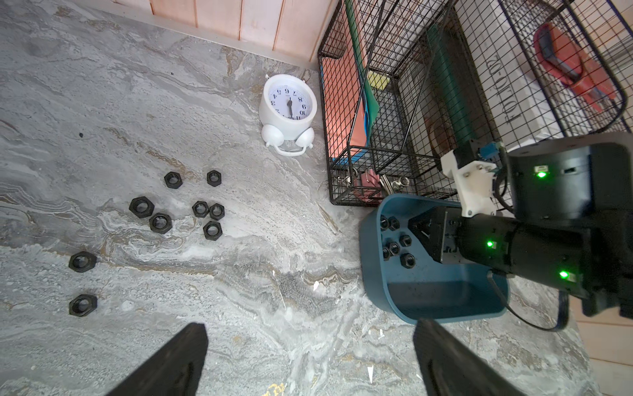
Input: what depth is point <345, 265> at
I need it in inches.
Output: 13.0 inches
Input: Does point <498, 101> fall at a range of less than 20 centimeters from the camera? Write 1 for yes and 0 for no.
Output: 0
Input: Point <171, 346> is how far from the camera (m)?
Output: 0.078 meters
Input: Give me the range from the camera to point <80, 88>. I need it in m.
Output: 0.278 meters
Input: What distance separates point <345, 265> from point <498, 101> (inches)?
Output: 11.8 inches
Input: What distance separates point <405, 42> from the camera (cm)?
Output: 43.6 centimeters
